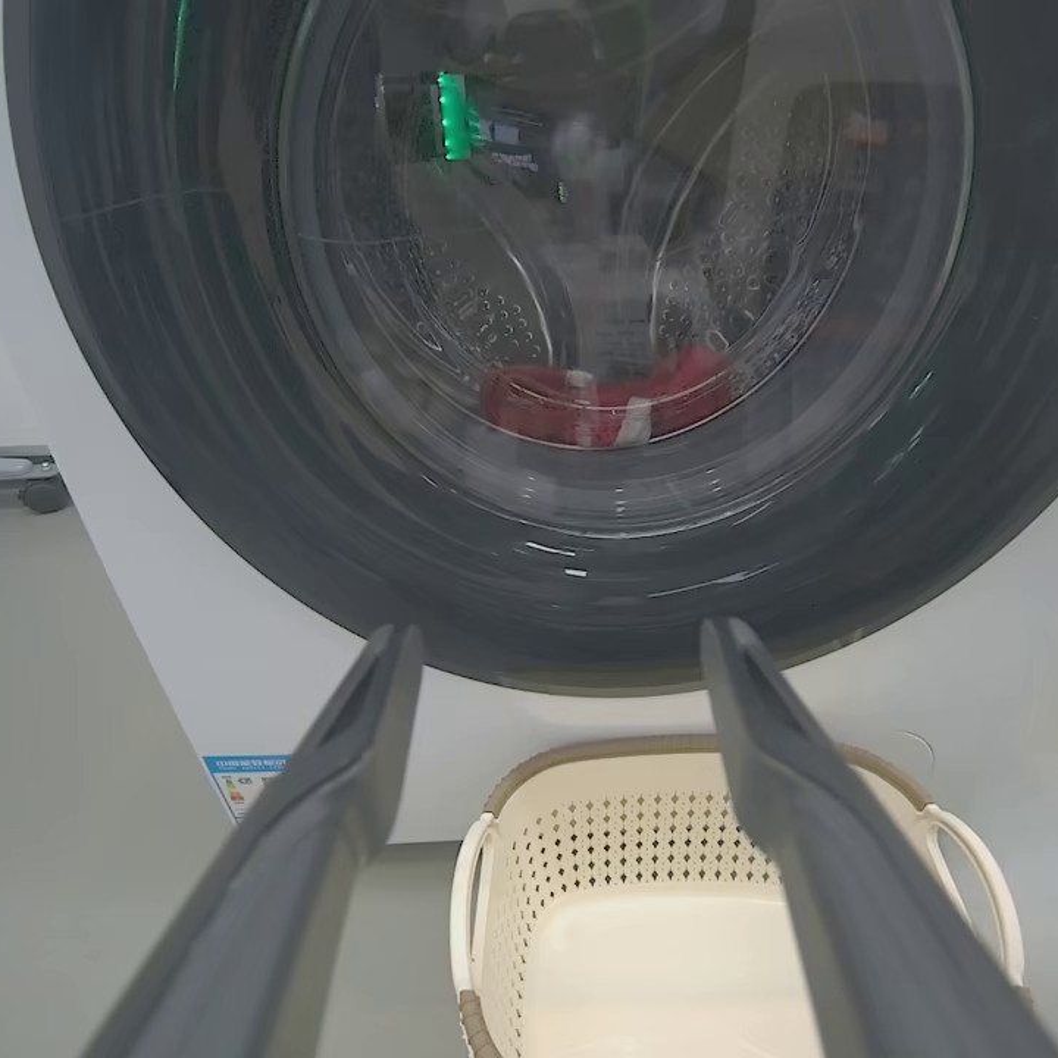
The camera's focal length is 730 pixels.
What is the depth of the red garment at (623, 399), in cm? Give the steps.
Actual size ~ 14.2 cm
Edges: (486, 414), (730, 389)
Size in the image = sqrt((730 - 486)**2 + (414 - 389)**2) = 245 px
Depth = focal length * actual size / size in the image = 730 * 14.2 / 245 = 42.3 cm
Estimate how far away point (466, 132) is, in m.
0.338
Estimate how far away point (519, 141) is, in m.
0.345
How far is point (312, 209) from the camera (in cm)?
31.5
